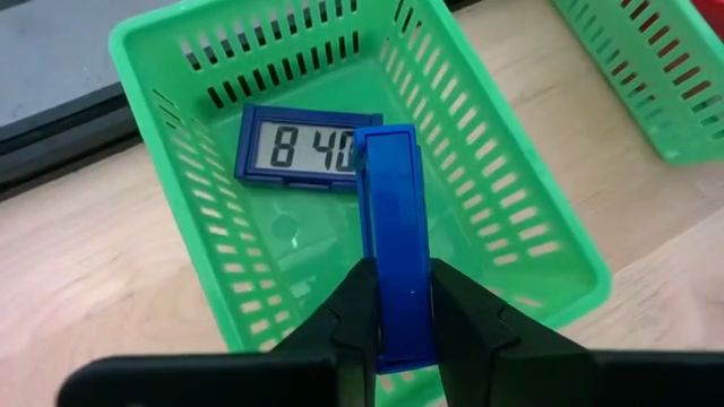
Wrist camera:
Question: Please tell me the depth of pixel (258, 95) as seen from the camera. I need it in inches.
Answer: 6.6 in

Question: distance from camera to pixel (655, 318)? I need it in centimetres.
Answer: 16.4 cm

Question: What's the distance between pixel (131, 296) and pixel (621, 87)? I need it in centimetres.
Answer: 25.1 cm

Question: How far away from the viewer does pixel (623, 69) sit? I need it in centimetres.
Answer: 17.8 cm

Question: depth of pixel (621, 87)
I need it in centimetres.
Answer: 18.3 cm

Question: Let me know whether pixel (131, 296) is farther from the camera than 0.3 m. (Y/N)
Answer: N

